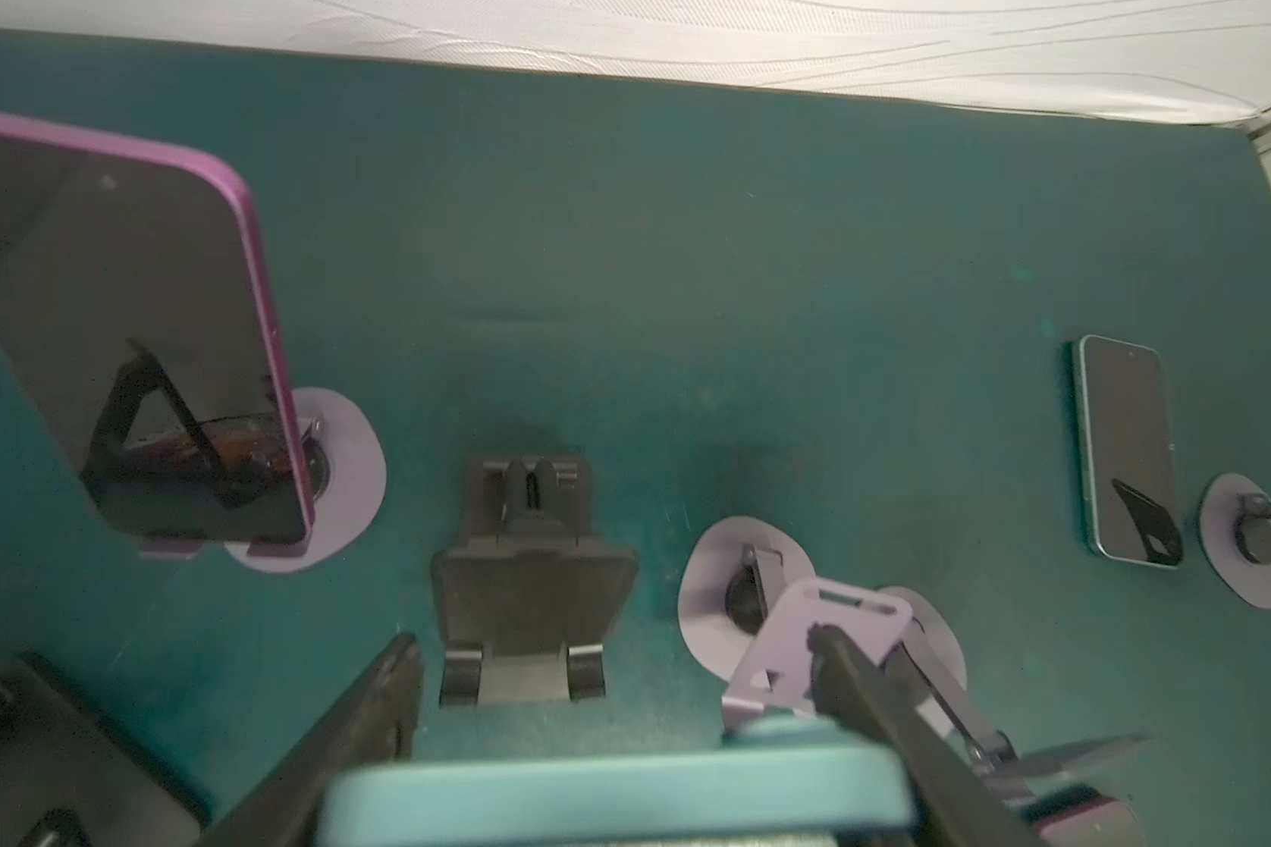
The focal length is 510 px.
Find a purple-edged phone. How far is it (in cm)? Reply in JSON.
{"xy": [93, 232], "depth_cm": 12.5}
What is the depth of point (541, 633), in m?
0.20
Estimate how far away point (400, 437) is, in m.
0.28
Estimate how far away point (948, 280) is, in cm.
37.2
